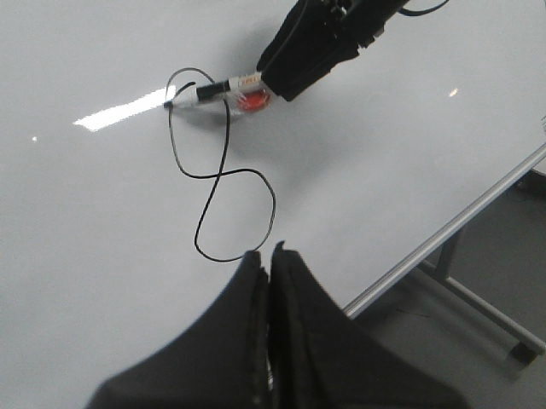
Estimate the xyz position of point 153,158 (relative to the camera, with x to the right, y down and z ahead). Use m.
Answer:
(-0.100, -0.023, 0.351)

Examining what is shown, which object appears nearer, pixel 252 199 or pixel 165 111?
pixel 165 111

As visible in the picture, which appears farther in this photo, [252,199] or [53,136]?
[252,199]

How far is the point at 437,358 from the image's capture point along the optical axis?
1.22 meters

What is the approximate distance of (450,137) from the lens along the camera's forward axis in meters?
0.53

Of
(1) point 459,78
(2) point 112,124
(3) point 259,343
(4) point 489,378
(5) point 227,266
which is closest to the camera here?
(3) point 259,343

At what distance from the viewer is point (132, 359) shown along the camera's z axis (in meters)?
0.35

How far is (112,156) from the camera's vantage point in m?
0.34

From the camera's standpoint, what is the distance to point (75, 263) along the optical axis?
32.3 centimetres

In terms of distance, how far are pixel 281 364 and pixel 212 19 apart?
13.51 inches

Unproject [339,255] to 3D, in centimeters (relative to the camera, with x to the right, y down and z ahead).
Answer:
(7.0, 7.5, 45.0)

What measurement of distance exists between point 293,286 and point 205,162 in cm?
28.5

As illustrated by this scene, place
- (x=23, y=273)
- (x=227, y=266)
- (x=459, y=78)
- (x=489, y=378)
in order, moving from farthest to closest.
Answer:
(x=489, y=378) > (x=459, y=78) > (x=227, y=266) > (x=23, y=273)

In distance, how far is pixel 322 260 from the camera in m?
0.44

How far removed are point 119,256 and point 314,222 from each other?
0.631ft

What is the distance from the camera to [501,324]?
1236 millimetres

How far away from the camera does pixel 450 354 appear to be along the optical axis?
4.035 feet

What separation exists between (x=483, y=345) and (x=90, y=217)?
1.27 metres

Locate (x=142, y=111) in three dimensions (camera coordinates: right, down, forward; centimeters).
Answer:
(-10.8, -6.1, 34.6)

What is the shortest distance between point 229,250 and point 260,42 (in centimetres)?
19.8

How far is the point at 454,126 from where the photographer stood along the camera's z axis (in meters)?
0.53

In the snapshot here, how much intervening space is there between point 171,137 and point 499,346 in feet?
4.17
